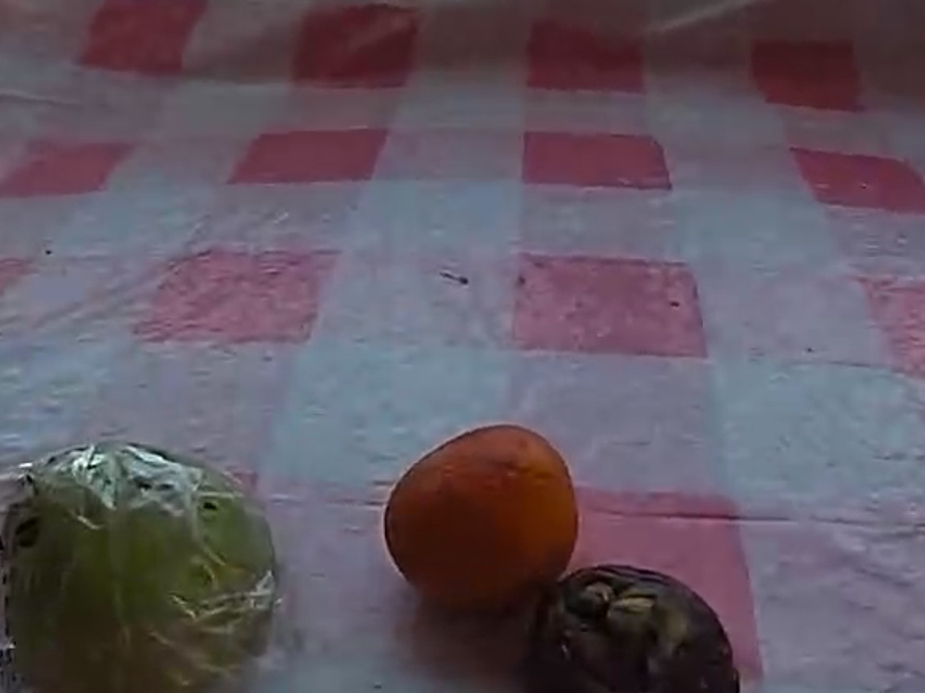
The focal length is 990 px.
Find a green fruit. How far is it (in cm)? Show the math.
Location: (139, 569)
Edges: (3, 574), (275, 574)
Span in pixels = 275 - 3 = 272 px
Real span ~ 5.3 cm
Depth = focal length * real span / span in pixels = 990 * 5.3 / 272 = 19.3 cm
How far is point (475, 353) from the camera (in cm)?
27.0
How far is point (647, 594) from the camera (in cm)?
17.3
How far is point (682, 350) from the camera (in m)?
0.267
